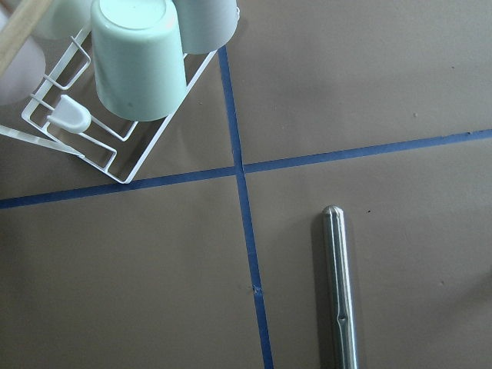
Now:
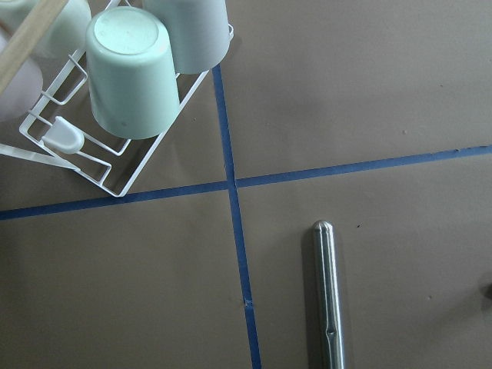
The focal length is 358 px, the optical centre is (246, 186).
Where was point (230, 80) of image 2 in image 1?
[236, 63]
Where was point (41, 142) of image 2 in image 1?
[44, 128]
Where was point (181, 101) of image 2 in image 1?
[187, 83]
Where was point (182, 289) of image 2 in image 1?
[190, 277]
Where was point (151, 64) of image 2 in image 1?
[159, 40]
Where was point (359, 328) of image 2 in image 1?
[370, 315]
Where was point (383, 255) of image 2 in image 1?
[394, 241]
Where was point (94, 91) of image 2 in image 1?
[100, 70]
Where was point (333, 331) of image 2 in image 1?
[344, 317]
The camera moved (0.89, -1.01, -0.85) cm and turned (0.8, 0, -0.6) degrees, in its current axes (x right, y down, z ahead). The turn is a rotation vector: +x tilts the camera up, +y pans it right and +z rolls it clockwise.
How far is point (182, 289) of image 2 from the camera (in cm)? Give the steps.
In image 1: (190, 277)
Lens distortion: small
Corrected for the turn = (190, 277) rotated by (-0.8, 0, 0.6) degrees = (189, 282)
Shift in x = 189 - 182 = 7 px, too small to triangulate
Estimated depth ≈ 39.3 cm
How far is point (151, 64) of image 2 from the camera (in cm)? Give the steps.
In image 1: (159, 40)
Lens distortion: small
Corrected for the turn = (159, 40) rotated by (-0.8, 0, 0.6) degrees = (161, 45)
Shift in y = 45 - 64 = -19 px
Pixels from centre = 45 - 186 = -141 px
Depth = (focal length × move down - pixels from centre × move ahead) / shift = (358 × (-1.01) - (-141) × (-0.85)) / (-19) = (-361.58 - 119.85) / (-19) = -481.43 / (-19) = 25.3 cm
